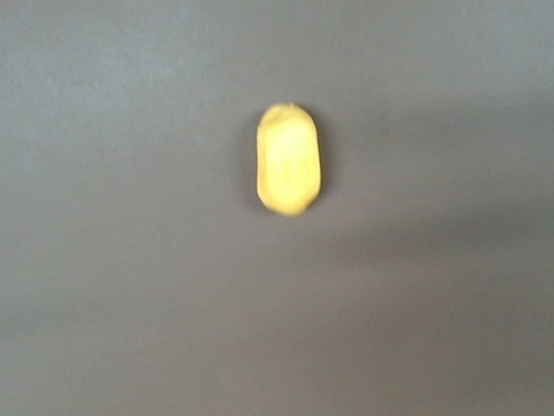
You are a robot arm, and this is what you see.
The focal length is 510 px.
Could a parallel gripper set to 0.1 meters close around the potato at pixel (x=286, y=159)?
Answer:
Yes.
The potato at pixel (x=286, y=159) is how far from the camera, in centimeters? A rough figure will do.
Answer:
About 40 centimeters.
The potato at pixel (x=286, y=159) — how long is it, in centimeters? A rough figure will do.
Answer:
About 9 centimeters.
